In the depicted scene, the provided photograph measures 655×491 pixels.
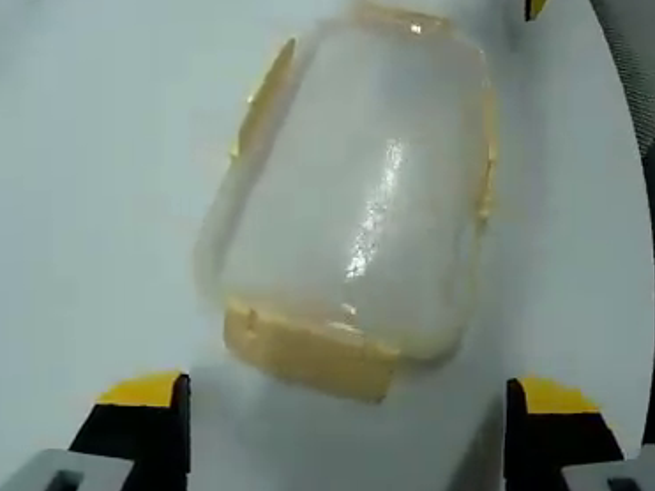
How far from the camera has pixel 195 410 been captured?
0.133m

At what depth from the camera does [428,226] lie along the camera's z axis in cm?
15.3

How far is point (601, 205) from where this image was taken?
152 millimetres

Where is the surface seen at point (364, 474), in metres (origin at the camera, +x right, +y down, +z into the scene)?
(0.012, 0.087, 0.122)

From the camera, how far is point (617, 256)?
5.62 inches

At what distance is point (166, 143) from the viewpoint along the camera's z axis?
17.6cm

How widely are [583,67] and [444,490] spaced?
0.256 m

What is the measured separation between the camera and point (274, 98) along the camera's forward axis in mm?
181

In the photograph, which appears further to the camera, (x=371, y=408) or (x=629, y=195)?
(x=629, y=195)

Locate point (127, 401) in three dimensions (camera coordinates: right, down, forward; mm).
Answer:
(-56, 45, 88)

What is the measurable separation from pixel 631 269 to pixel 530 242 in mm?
62

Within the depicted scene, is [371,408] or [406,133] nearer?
[371,408]

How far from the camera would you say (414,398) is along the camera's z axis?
0.430ft

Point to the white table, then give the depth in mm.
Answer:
[43, 126], 190 mm

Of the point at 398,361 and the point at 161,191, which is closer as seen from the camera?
the point at 398,361

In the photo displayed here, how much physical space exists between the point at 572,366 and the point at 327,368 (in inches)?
4.07

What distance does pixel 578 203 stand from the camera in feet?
0.502

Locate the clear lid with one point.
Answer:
(355, 200)

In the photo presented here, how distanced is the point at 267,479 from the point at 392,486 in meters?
0.047
